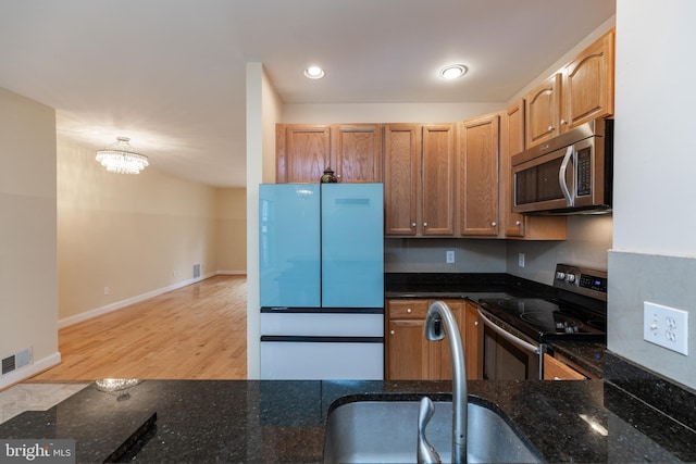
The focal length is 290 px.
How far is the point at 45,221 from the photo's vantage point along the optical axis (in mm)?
2773

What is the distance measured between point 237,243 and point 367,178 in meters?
6.85

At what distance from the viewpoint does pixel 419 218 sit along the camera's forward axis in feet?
8.04

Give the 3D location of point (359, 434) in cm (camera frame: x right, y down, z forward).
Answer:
(3, 57, 82)

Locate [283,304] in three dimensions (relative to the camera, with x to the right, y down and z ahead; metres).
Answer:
(-0.45, 0.51, 2.01)

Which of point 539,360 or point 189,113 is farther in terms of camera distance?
point 189,113

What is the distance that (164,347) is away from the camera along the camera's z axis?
3.38 metres

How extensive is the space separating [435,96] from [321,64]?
3.59 ft

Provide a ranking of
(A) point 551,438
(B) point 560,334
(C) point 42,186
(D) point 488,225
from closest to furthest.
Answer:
(A) point 551,438
(B) point 560,334
(D) point 488,225
(C) point 42,186

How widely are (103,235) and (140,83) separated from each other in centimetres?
336

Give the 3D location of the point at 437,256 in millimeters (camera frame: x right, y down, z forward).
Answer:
(862, 240, 2764)

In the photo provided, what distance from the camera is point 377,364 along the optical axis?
79.4 inches

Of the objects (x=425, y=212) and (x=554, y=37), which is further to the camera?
(x=425, y=212)

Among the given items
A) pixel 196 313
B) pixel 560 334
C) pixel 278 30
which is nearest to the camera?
pixel 560 334

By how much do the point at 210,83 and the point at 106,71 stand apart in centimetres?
73

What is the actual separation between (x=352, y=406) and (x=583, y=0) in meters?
2.21

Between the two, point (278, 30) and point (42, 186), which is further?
point (42, 186)

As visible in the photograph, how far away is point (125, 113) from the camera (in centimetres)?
296

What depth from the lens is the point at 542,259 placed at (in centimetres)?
226

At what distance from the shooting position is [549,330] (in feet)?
4.56

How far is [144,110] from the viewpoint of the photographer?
9.45 ft

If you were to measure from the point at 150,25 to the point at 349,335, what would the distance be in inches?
90.5

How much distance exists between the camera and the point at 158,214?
5855 mm
